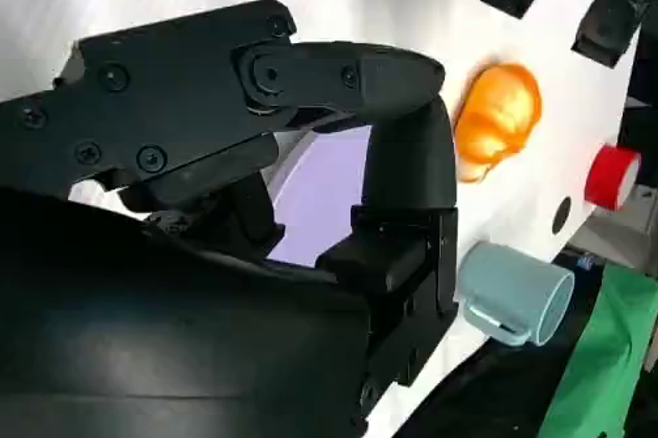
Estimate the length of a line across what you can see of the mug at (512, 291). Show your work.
True span ~ 9.0 cm
Opposite edges: (494, 338), (526, 255)
Span in pixels = sqrt((526 - 494)**2 + (338 - 255)**2) = 89 px
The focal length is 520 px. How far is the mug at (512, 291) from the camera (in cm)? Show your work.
Depth = focal length * true span / span in pixels = 520 * 9.0 / 89 = 52.6 cm
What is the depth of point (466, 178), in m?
0.45
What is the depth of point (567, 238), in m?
0.79
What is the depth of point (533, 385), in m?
0.98
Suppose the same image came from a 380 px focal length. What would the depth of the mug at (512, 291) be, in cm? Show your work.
Depth = focal length * true span / span in pixels = 380 * 9.0 / 89 = 38.4 cm
